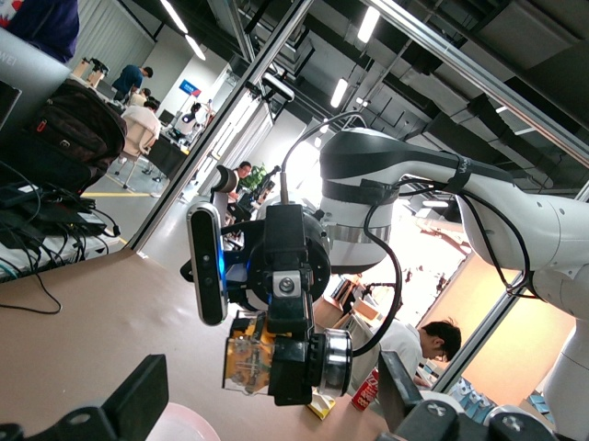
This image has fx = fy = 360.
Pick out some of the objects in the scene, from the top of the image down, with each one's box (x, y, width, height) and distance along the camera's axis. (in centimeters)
- silver laptop: [0, 28, 70, 116]; 86.7 cm
- black backpack: [0, 79, 127, 114]; 121.9 cm
- red soda can: [351, 368, 27, 43]; 130.3 cm
- yellow box: [307, 392, 29, 28]; 108.9 cm

